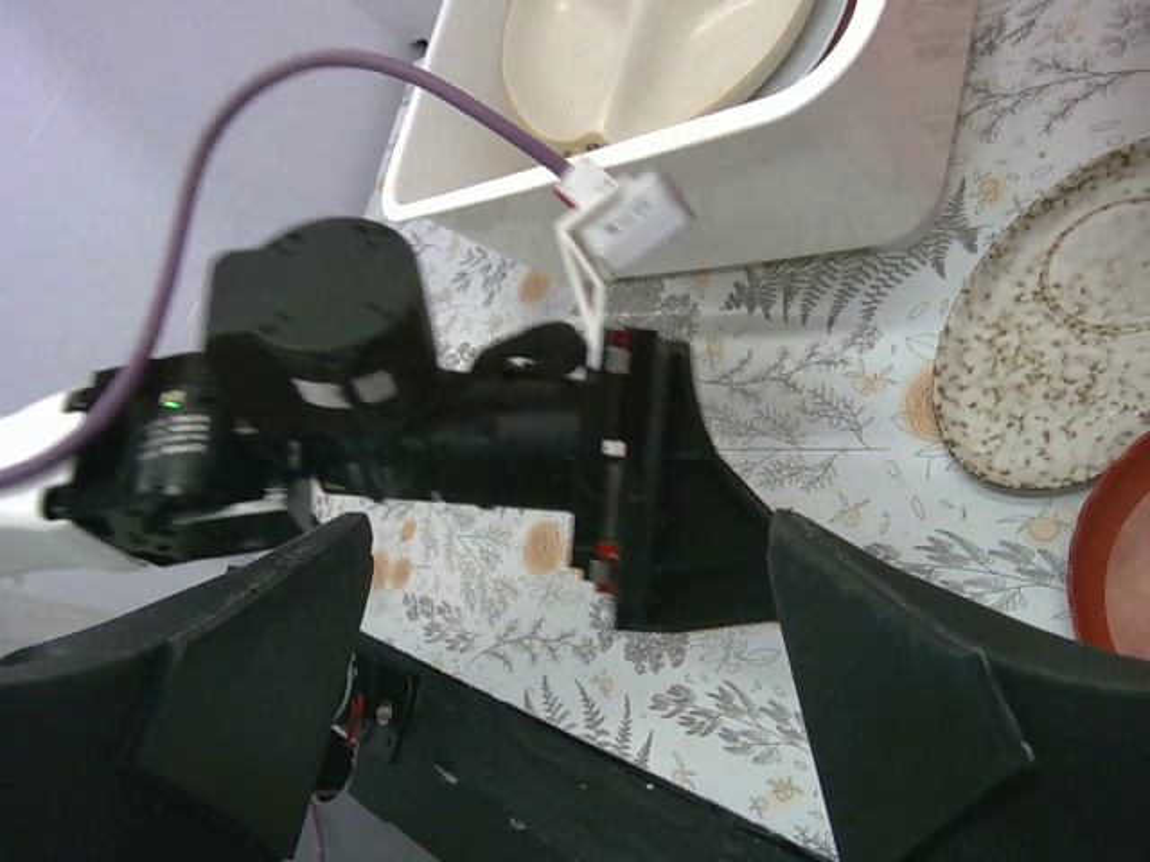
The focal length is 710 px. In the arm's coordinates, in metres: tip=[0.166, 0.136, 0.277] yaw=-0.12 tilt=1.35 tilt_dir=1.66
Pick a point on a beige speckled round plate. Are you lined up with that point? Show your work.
Beige speckled round plate: pixel (1044, 349)
Where the gripper would land, going straight down: (946, 644)
Error right in the image ≈ 0.071 m
Error up in the image ≈ 0.130 m
Image right, in the arm's axes = (cos(yaw), sin(yaw)) = (cos(-0.12), sin(-0.12)) = (0.993, -0.120)
Image up, in the arm's axes = (-sin(yaw), cos(yaw)) = (0.120, 0.993)
Move = error right · image right + error up · image up = 0.071 · (0.993, -0.120) + 0.130 · (0.120, 0.993) = (0.086, 0.121) m
New position = tip + move = (0.166, 0.136) + (0.086, 0.121) = (0.252, 0.257) m
Distance to move = √(0.086² + 0.121²) = 0.148 m
Lined up (within 0.02 m)? 0.148 ≥ 0.02, so no
